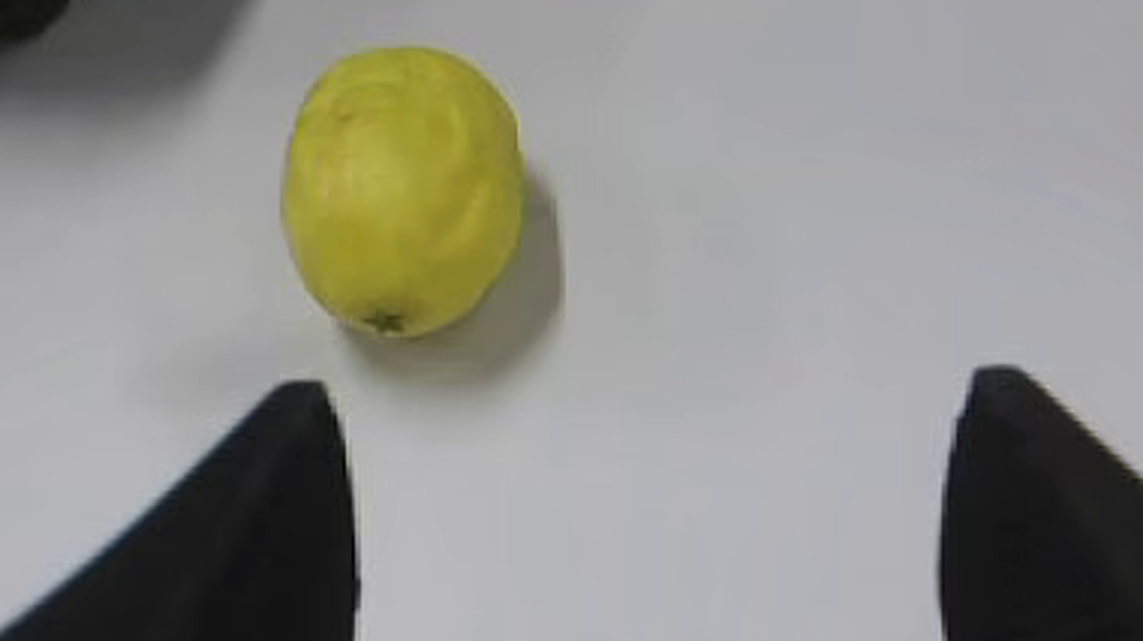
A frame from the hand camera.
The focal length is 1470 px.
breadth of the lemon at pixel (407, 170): 2.1 inches.
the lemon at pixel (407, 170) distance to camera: 13.0 inches.
